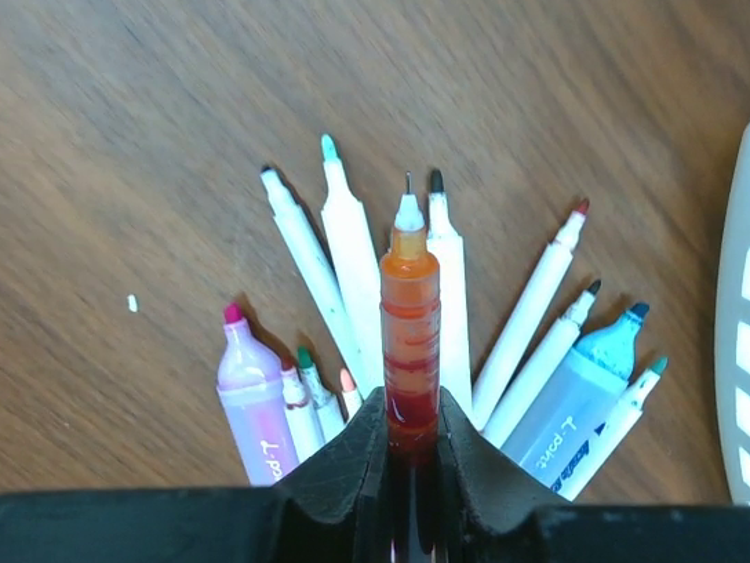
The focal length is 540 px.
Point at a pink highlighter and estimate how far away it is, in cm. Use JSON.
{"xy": [248, 376], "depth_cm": 16.9}
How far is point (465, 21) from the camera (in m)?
0.155
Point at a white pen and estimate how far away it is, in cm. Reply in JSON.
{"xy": [549, 272], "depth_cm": 17.3}
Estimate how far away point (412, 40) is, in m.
0.155
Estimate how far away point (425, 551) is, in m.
0.118
